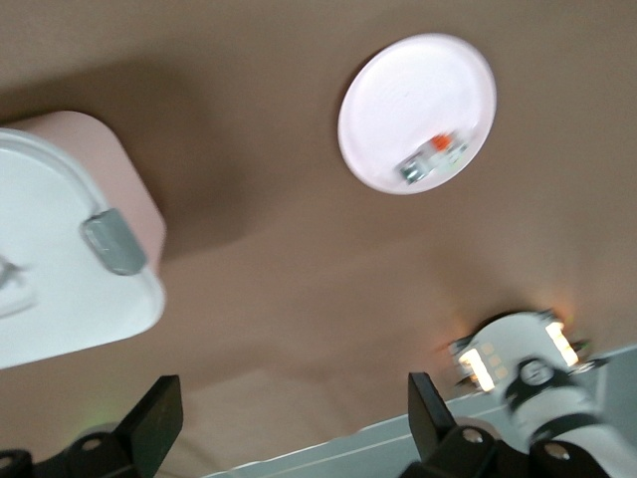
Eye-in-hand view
<question>How long is the grey latch at (106, 231) in reality (inches)? Tell me briefly.</question>
<answer>It's about 2.5 in long.</answer>
<question>Checking: how far is the grey latch at (106, 231) from my camera right now (inches)? Tell me briefly.</question>
<answer>It's roughly 13.2 in from the lens.</answer>
